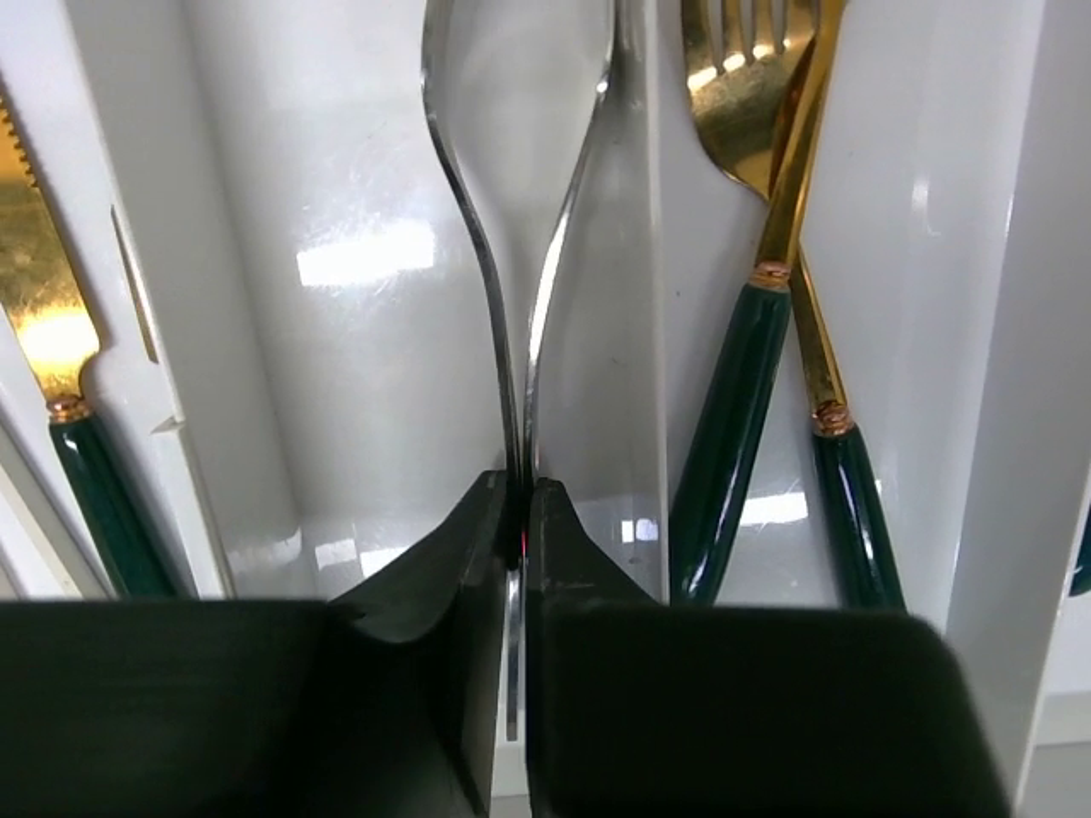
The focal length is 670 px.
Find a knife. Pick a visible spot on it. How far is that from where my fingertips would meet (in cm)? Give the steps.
Where the fingertips would meet: at (518, 490), depth ≈ 14.9 cm
Knife: at (40, 288), depth ≈ 13.6 cm
Forward = object depth - fingertip depth = 13.6 - 14.9 = -1.3 cm
Right of the fingertips ≈ -9.7 cm
Down from the fingertips ≈ -4.3 cm
Total distance = sqrt(forward^2 + right^2 + down^2) = sqrt((-1.3)^2 + (-9.7)^2 + (-4.3)^2) = 10.7 cm
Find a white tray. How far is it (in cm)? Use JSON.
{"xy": [251, 135], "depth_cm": 12.6}
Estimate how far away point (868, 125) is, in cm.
12.8
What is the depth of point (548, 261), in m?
0.135
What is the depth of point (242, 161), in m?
0.127
